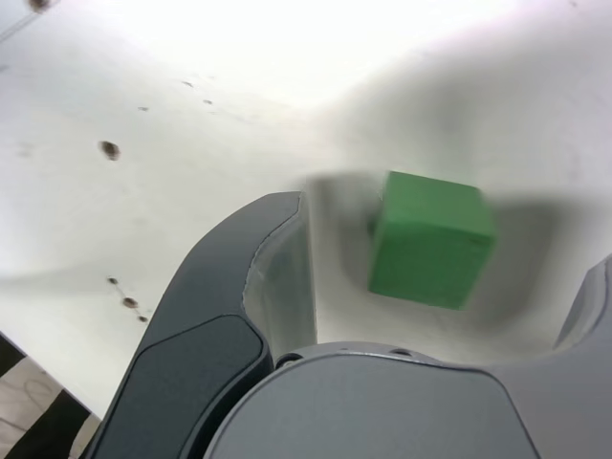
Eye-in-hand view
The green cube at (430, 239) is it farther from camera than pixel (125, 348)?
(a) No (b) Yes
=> (a) No
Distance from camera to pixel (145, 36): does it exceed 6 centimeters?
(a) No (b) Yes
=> (b) Yes
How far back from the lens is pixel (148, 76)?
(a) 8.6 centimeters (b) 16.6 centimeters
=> (b) 16.6 centimeters
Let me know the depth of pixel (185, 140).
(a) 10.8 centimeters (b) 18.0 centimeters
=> (b) 18.0 centimeters
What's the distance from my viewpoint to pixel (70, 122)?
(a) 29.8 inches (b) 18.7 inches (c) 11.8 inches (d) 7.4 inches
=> (d) 7.4 inches
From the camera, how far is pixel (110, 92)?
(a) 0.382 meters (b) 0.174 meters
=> (b) 0.174 meters
